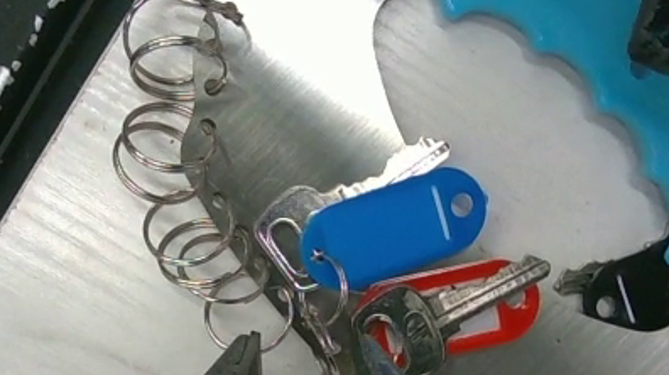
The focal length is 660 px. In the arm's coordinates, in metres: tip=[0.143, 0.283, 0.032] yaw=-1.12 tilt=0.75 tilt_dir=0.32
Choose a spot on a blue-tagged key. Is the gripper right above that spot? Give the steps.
Blue-tagged key: at (379, 235)
Spot straight below the gripper: (296, 325)
Error right in the picture ≈ 0.019 m
Error up in the picture ≈ 0.023 m
Picture right, in the arm's axes = (cos(yaw), sin(yaw)) = (cos(-1.12), sin(-1.12)) = (0.436, -0.900)
Picture up, in the arm's axes = (-sin(yaw), cos(yaw)) = (0.900, 0.436)
Move = error right × picture right + error up × picture up = 0.019 × (0.436, -0.900) + 0.023 × (0.900, 0.436) = (0.029, -0.007) m
Target = tip + move = (0.143, 0.283) + (0.029, -0.007) = (0.172, 0.276) m
Distance to move = √(0.029² + (-0.007)²) = 0.030 m
Lined up (within 0.02 m)? 0.030 ≥ 0.02, so no
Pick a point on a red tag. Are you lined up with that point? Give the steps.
Red tag: at (514, 321)
Spot straight below the gripper: (296, 325)
Error right in the picture ≈ 0.056 m
Error up in the picture ≈ 0.001 m
Picture right, in the arm's axes = (cos(yaw), sin(yaw)) = (cos(-1.12), sin(-1.12)) = (0.436, -0.900)
Picture up, in the arm's axes = (-sin(yaw), cos(yaw)) = (0.900, 0.436)
Move = error right × picture right + error up × picture up = 0.056 × (0.436, -0.900) + 0.001 × (0.900, 0.436) = (0.025, -0.050) m
Target = tip + move = (0.143, 0.283) + (0.025, -0.050) = (0.168, 0.233) m
Distance to move = √(0.025² + (-0.050)²) = 0.056 m
Lined up (within 0.02 m)? 0.056 ≥ 0.02, so no
